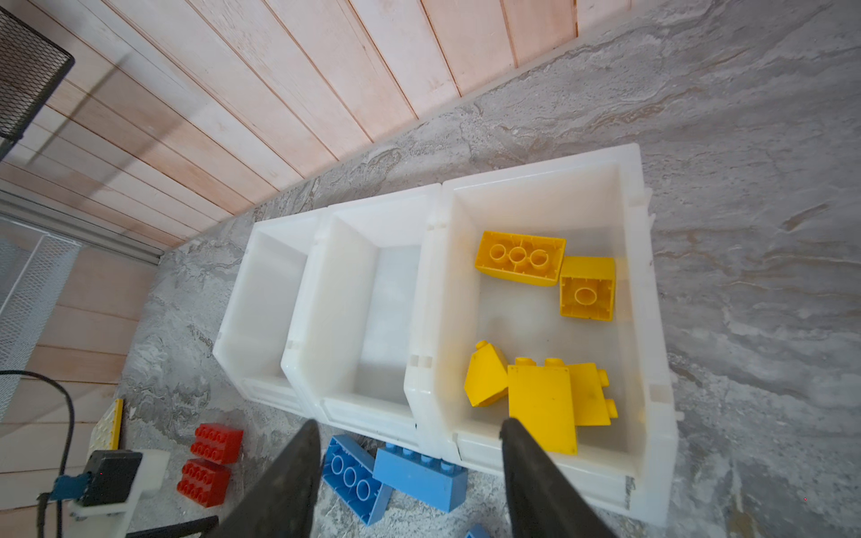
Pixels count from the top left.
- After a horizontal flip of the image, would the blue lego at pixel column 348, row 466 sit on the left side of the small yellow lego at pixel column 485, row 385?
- No.
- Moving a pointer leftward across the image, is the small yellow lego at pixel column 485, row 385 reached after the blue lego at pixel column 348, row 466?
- No.
